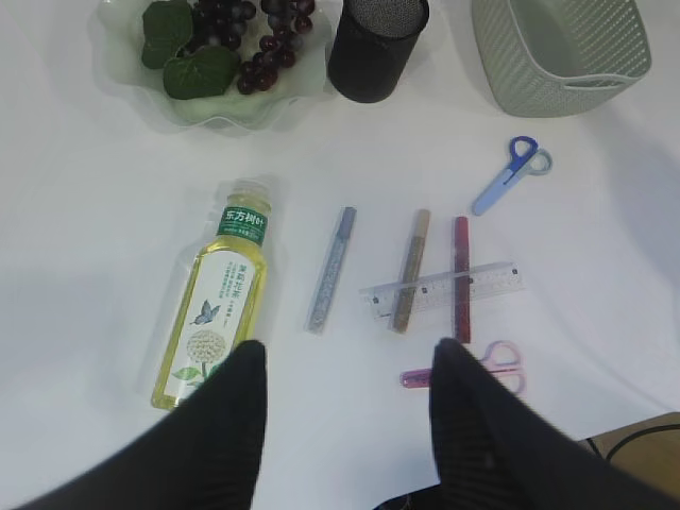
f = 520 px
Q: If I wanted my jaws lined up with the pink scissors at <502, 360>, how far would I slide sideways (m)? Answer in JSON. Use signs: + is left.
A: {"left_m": -0.152}
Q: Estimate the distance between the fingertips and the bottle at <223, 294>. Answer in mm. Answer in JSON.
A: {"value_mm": 311}
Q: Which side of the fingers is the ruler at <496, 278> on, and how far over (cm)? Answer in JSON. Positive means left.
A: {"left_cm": -15.3}
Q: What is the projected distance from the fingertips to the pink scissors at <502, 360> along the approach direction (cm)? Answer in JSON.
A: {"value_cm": 33.1}
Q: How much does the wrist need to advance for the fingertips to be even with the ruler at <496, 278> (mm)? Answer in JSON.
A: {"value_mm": 378}
